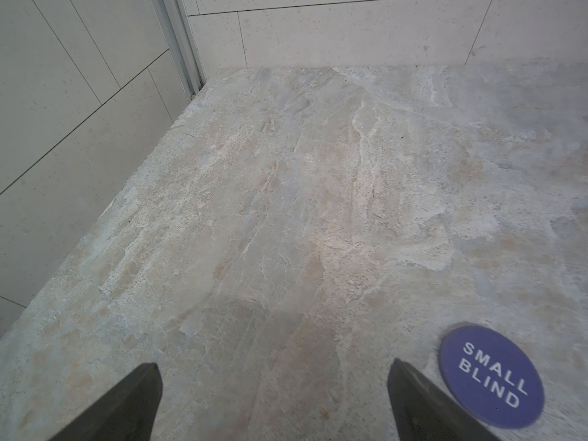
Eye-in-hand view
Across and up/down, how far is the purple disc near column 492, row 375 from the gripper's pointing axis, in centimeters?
You'd move 11.6 centimeters to the right and 3.7 centimeters down.
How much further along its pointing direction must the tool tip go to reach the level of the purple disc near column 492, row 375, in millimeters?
Roughly 23 millimeters.
